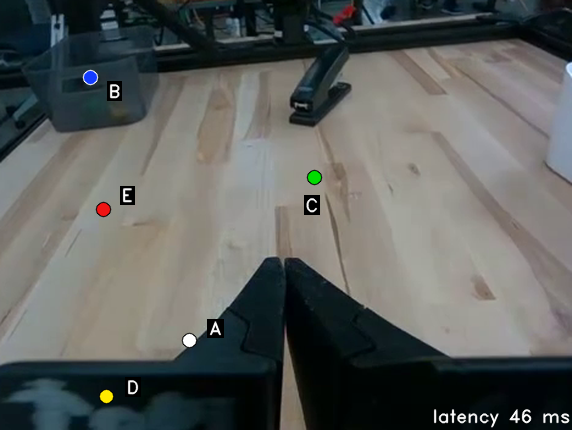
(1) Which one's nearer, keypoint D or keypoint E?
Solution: keypoint D
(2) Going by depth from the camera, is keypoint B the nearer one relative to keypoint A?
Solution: no
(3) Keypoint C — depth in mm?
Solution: 368
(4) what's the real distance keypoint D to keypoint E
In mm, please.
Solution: 347
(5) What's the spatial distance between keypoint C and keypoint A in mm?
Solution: 191
